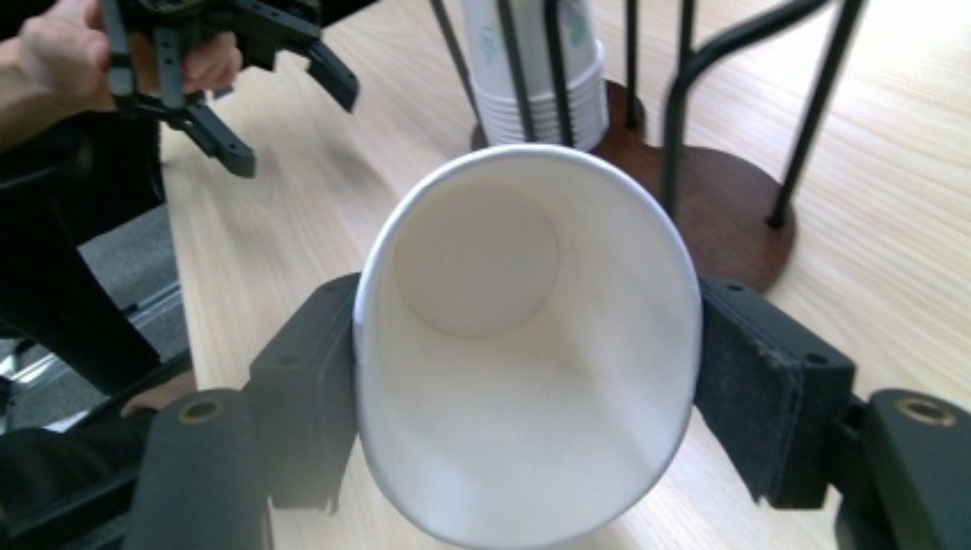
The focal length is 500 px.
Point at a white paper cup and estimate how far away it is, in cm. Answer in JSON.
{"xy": [527, 308], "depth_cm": 16.0}
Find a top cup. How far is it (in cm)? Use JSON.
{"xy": [486, 40], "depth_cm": 23.6}
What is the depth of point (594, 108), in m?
0.267
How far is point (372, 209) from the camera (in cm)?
31.5
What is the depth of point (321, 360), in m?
0.069
